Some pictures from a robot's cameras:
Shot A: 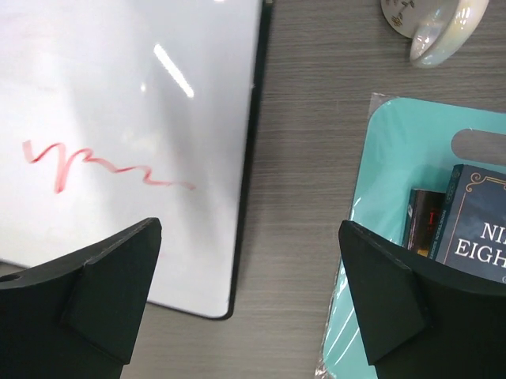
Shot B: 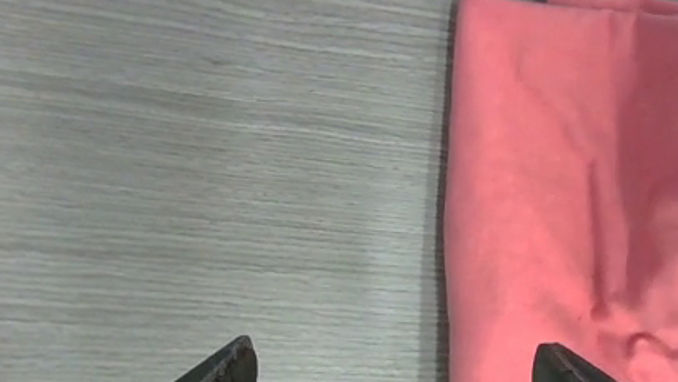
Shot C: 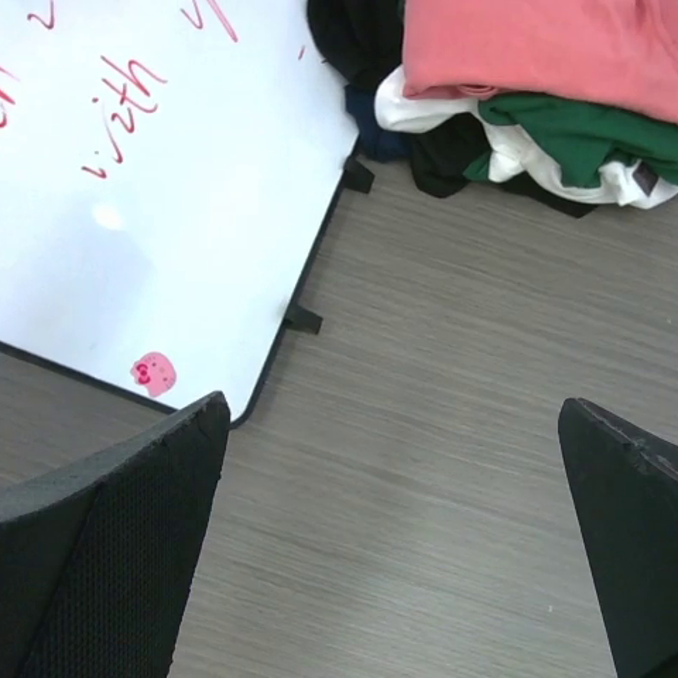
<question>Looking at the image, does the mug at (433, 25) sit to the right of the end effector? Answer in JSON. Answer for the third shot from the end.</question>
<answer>{"value": true}</answer>
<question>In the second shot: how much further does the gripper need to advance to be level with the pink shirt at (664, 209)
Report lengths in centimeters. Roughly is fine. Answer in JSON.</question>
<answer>{"value_cm": 12}</answer>
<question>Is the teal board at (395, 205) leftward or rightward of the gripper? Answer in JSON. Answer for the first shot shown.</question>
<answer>{"value": "right"}</answer>
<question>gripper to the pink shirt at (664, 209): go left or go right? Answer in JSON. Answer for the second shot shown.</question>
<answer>{"value": "right"}</answer>
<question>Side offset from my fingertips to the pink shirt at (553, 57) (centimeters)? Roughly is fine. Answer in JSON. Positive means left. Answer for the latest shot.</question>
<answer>{"left_cm": -10}</answer>
